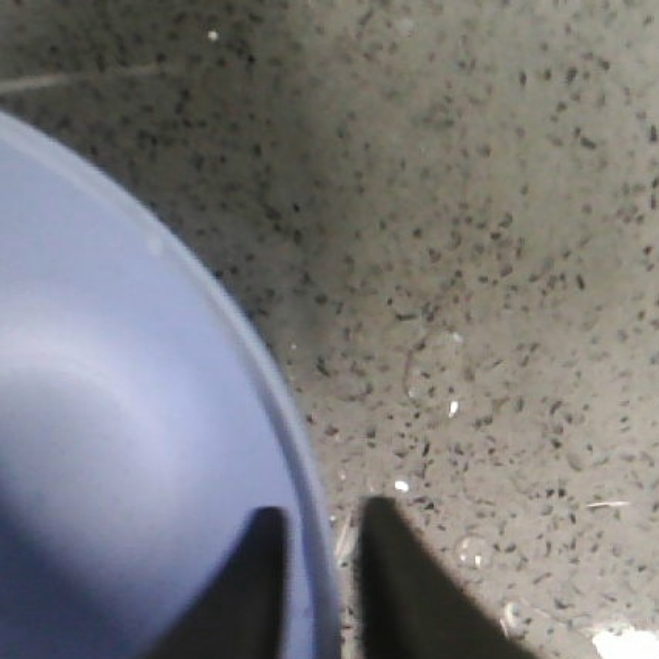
| the lighter blue bowl at <14, 434> L-R distance from jaws | 2.7 in to the left |
| the lighter blue bowl at <14, 434> range from camera | 6.7 in |
